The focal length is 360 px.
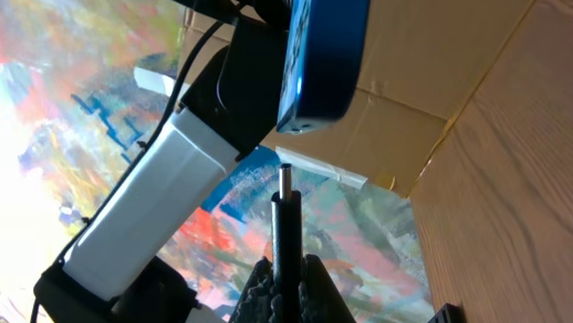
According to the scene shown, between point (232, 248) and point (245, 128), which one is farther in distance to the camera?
point (232, 248)

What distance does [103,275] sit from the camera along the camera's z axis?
28.1 cm

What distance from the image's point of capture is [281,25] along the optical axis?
8.51 inches

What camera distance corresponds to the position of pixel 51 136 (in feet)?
3.258

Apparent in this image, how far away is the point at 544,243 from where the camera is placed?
0.416 meters

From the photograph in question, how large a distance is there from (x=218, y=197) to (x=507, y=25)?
2.492 ft

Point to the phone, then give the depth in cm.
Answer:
(329, 33), 4.5 cm

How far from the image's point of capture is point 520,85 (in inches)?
22.54

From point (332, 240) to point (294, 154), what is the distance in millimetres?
279

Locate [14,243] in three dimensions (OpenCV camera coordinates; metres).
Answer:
(-0.973, 0.296, 1.259)

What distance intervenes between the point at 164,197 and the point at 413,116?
2.140 feet

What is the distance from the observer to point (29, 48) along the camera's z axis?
0.864m

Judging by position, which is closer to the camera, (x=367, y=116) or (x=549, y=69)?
(x=549, y=69)

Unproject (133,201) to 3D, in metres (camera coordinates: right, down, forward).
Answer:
(-0.109, 0.029, 0.253)

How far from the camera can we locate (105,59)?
0.846m

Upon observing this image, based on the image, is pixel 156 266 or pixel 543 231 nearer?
pixel 156 266

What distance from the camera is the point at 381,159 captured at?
0.849 meters

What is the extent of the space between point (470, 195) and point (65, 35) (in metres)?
0.932
